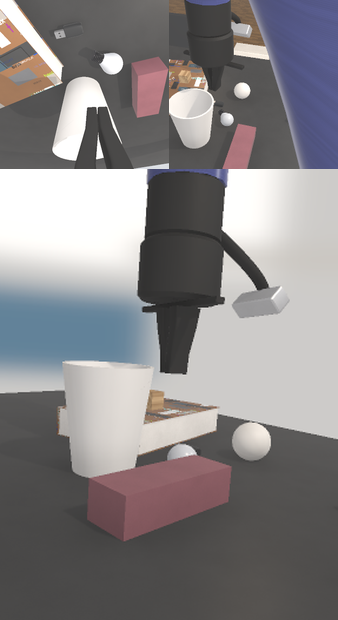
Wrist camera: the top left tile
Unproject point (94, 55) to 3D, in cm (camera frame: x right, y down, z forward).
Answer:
(1.2, -3.6, 17.3)

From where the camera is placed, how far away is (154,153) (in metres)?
0.504

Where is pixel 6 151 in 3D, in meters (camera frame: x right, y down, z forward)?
(-0.224, 0.193, 0.406)

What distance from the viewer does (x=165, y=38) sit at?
18.4 cm

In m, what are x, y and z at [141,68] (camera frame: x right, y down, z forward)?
(0.081, -0.022, 0.195)

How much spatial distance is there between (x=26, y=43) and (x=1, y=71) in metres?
0.050

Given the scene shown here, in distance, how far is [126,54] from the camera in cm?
19.8

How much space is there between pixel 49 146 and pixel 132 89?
0.292 m

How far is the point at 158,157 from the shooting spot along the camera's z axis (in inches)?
21.10

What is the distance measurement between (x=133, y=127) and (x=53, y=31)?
0.982 feet

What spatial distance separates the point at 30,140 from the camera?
365 mm

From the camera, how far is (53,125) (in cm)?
32.0

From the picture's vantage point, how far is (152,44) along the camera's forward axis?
18.9 centimetres

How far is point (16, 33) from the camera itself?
0.434ft

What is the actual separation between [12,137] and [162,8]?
397mm

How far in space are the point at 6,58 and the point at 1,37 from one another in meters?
0.023

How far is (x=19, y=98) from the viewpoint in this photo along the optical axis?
196 mm
